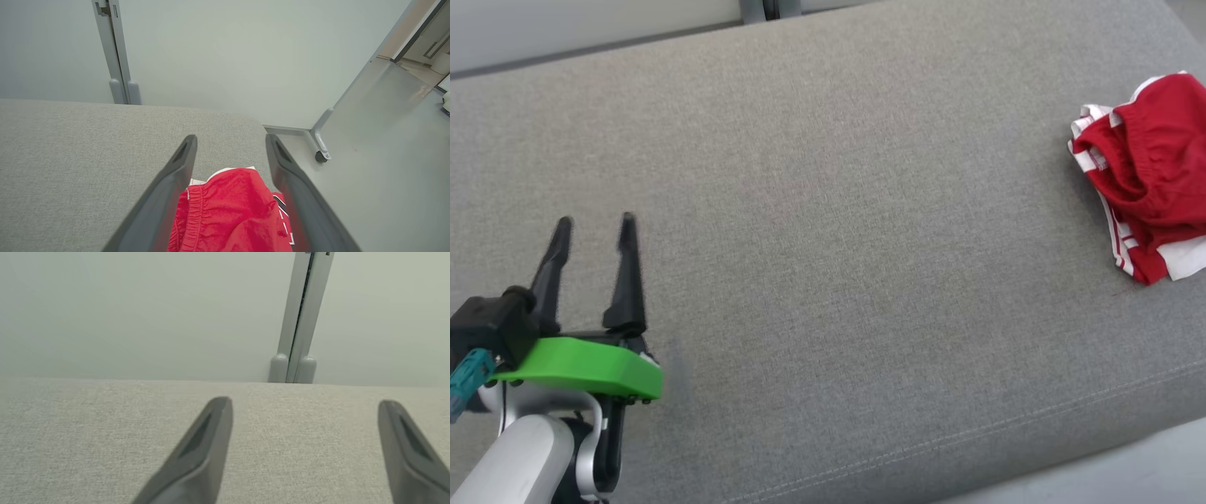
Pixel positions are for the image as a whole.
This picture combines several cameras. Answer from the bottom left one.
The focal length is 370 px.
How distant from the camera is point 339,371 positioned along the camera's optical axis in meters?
0.858

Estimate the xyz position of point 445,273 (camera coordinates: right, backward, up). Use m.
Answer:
(0.487, -0.740, 0.238)

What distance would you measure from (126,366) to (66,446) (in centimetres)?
48.8

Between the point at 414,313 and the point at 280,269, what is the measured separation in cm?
34.2

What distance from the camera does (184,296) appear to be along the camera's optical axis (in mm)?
732

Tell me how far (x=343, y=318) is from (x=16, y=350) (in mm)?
657

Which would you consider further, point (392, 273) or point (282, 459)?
point (392, 273)

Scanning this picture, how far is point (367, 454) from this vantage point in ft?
1.113

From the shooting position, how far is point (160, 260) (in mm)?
695

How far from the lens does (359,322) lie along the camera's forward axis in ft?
2.596

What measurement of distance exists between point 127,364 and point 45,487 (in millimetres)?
527

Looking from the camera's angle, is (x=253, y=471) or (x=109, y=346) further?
(x=109, y=346)

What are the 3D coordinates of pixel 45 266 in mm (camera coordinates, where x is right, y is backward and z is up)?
(-302, -688, 191)

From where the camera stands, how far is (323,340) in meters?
0.811

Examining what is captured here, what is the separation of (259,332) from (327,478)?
514 mm

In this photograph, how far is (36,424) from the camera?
354 millimetres

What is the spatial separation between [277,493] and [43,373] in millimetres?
645

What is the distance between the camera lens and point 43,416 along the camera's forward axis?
36.4cm

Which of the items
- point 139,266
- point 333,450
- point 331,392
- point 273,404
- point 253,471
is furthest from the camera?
point 139,266

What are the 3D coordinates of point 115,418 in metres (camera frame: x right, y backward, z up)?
(-0.101, -0.368, -0.039)

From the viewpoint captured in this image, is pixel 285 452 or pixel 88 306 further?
pixel 88 306

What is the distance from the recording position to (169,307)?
0.744 metres

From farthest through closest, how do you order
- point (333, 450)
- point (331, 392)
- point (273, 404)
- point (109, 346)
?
1. point (109, 346)
2. point (331, 392)
3. point (273, 404)
4. point (333, 450)
